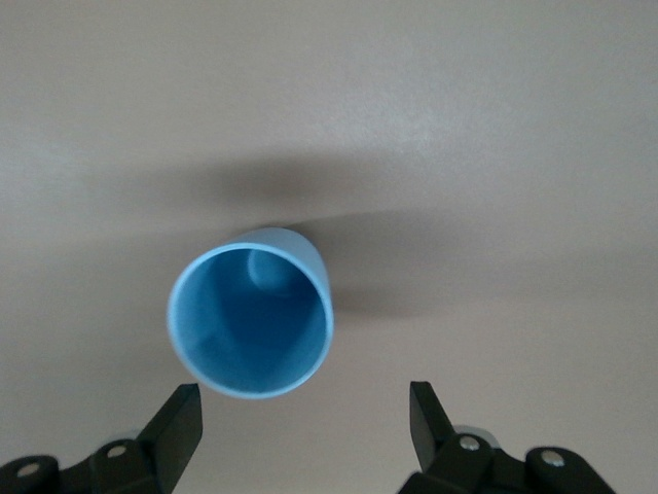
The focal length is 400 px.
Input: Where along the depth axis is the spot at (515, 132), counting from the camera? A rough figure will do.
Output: About 27 centimeters.
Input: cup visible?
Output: yes
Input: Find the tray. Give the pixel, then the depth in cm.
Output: I can't tell, because I don't see any tray.
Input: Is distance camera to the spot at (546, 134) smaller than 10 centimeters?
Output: no
